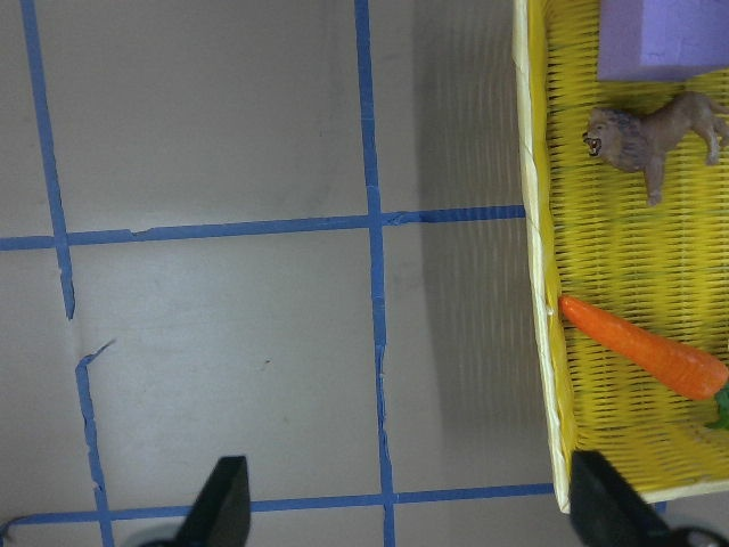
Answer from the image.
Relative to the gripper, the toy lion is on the right.
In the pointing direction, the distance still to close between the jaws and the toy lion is 218 millimetres.
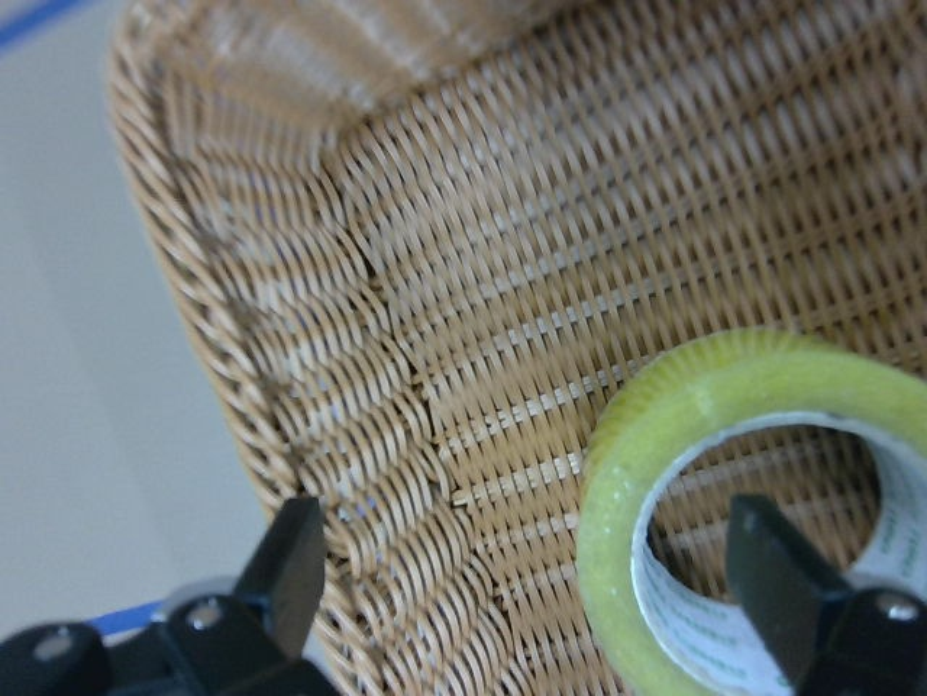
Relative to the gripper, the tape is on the right.
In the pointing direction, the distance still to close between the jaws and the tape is 26 millimetres.
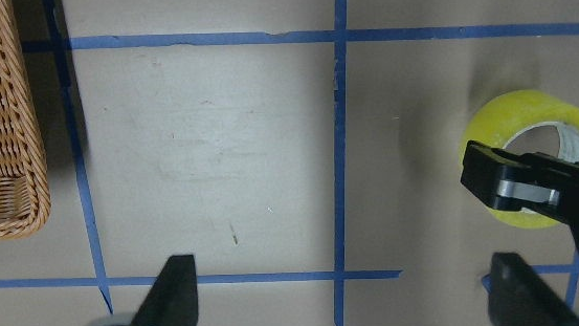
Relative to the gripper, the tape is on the right.
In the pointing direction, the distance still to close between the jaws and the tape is 244 millimetres.
